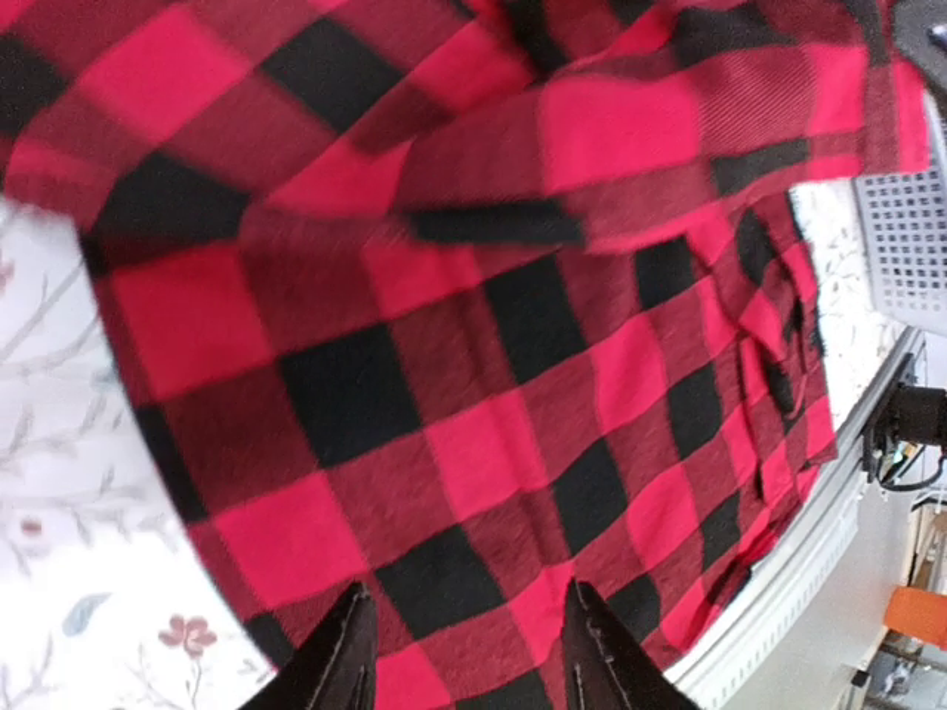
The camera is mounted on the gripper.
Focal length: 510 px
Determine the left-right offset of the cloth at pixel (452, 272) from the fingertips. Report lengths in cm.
0.7 cm to the left
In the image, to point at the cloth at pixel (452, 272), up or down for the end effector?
up
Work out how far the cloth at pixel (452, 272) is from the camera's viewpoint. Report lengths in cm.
17.1 cm
